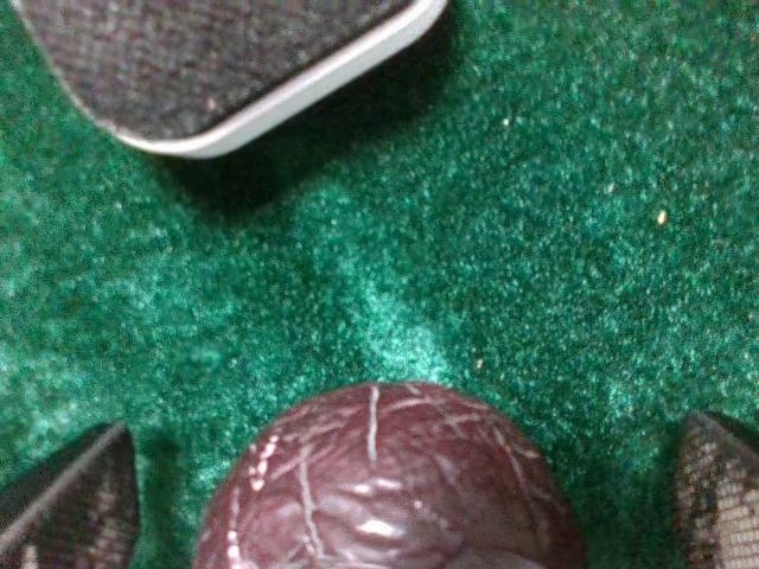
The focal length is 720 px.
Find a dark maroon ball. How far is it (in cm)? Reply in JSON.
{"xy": [377, 474], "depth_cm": 9.4}
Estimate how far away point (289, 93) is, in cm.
10.6
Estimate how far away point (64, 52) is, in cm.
9.8
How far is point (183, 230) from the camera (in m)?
0.129
